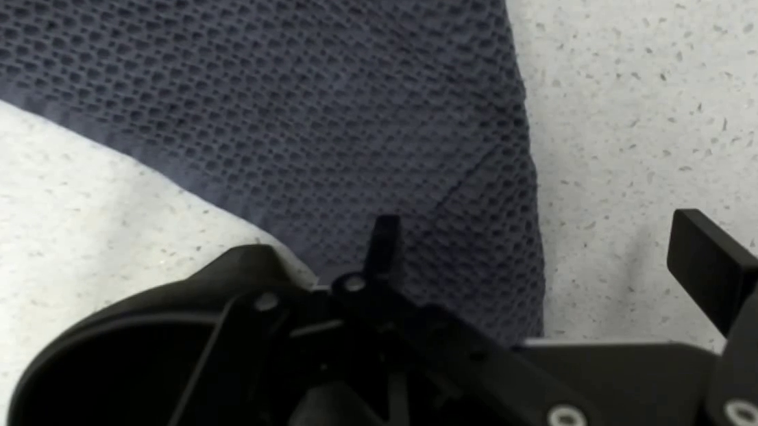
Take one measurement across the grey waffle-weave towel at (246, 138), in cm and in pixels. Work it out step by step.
True size ≈ 14.8 cm
Endpoints: (92, 138), (528, 138)
Size in the image = 528 − 92 = 436 px
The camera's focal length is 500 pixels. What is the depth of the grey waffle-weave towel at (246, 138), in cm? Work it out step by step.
Distance from the camera = focal length × true size / size in the image = 500 × 14.8 / 436 = 17.0 cm
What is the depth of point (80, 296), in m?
0.204
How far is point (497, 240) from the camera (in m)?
0.164
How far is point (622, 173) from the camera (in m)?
0.183
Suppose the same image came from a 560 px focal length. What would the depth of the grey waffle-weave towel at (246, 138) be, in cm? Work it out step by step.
Distance from the camera = focal length × true size / size in the image = 560 × 14.8 / 436 = 19.0 cm
